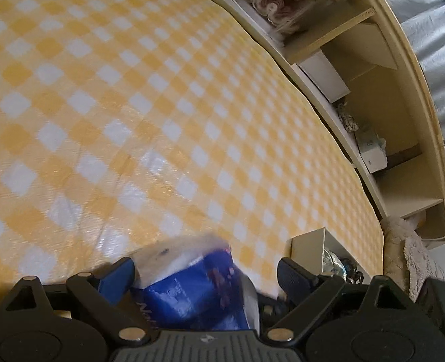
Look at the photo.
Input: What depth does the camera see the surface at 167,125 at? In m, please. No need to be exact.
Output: Somewhere near 0.23 metres.
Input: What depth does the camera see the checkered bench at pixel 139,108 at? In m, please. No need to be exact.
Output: Somewhere near 0.21 metres.
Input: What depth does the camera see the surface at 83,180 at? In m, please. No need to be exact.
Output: Somewhere near 0.16 metres.
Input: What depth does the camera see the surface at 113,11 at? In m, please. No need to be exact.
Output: Somewhere near 0.22 metres.
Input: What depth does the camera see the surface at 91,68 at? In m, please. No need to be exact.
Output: Somewhere near 0.18 metres.
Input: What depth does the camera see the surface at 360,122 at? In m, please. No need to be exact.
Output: Somewhere near 0.82 metres.
